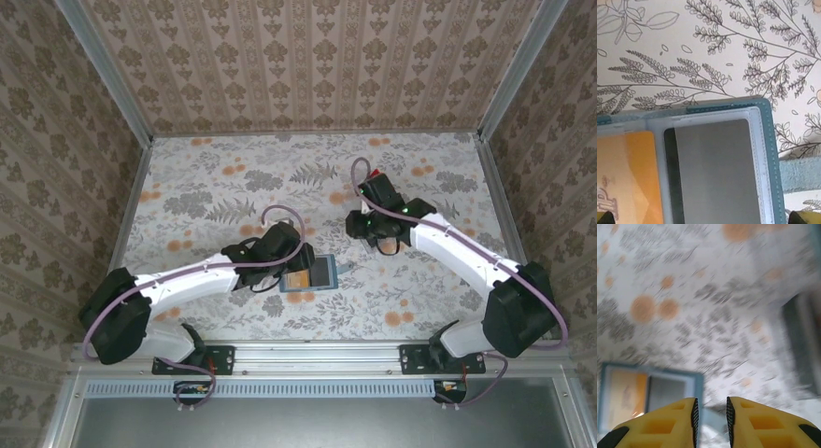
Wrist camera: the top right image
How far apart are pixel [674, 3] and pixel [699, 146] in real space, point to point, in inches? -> About 3.2in
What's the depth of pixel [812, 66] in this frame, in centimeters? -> About 23.2cm
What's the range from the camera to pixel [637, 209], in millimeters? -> About 156mm
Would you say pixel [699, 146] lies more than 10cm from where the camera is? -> Yes
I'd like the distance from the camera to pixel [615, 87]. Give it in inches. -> About 6.5in
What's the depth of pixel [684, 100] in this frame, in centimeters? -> About 18.4cm
